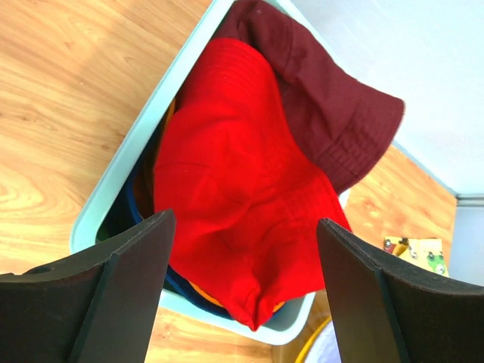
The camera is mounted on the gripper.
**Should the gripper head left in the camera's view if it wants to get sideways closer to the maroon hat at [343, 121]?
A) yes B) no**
B

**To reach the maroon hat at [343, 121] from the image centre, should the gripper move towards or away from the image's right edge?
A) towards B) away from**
A

